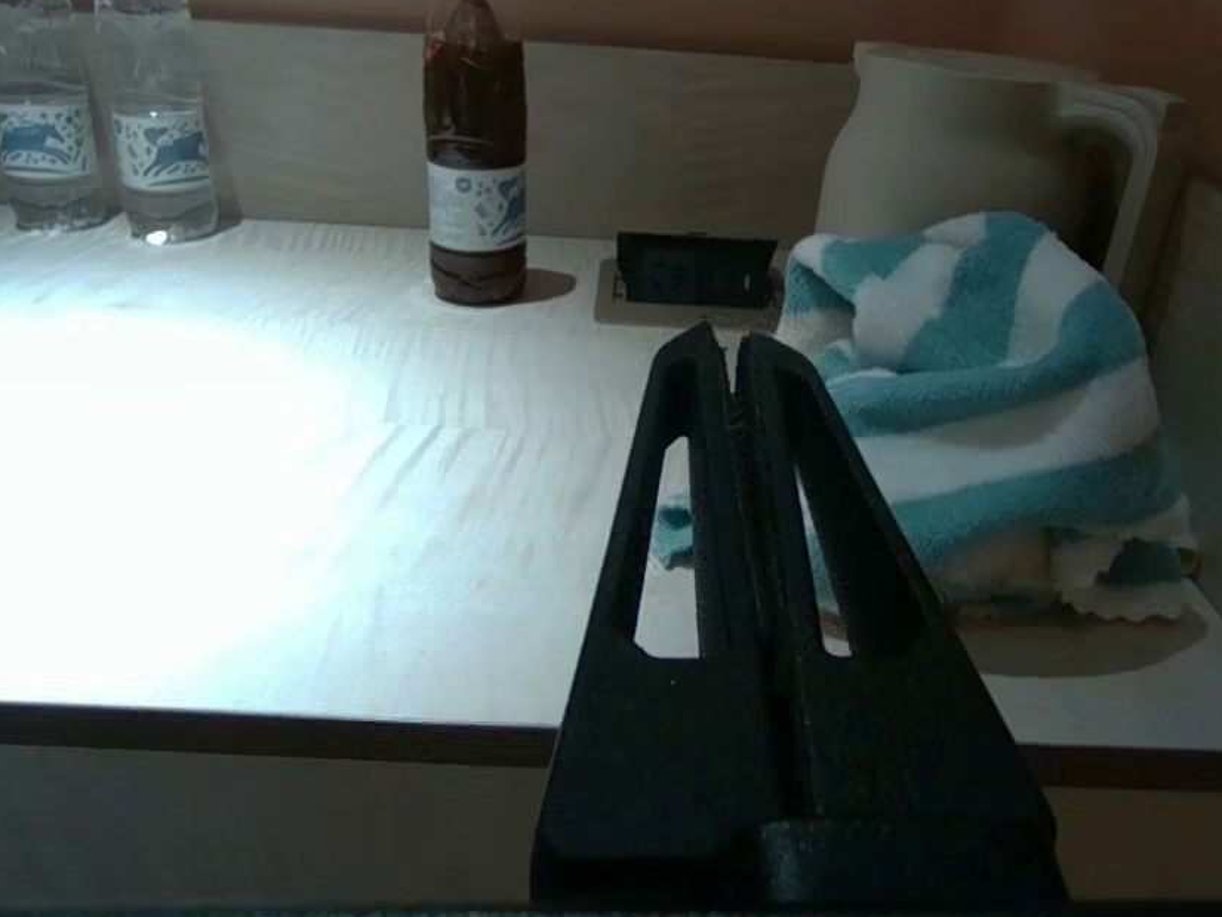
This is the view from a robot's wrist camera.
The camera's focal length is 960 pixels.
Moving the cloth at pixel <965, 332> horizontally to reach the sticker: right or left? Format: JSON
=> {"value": "left"}
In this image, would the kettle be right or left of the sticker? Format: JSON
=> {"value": "right"}
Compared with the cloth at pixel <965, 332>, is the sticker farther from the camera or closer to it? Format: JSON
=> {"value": "farther"}
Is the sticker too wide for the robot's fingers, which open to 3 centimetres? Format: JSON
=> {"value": true}
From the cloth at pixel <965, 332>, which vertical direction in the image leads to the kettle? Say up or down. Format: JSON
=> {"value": "up"}
